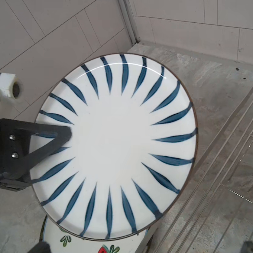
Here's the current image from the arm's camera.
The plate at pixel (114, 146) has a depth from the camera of 9in.
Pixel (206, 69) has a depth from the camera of 22in.
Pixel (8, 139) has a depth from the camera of 10in.
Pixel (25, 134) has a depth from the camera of 10in.
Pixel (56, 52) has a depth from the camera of 26in.
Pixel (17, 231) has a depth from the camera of 17in.
